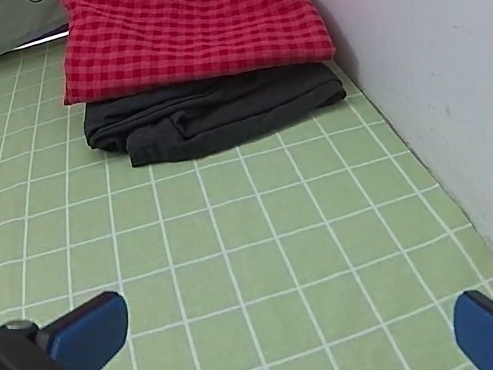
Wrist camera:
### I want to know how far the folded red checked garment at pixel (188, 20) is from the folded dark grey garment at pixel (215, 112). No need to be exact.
Approximately 13cm.

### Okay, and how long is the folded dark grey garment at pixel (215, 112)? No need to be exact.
Approximately 24cm.

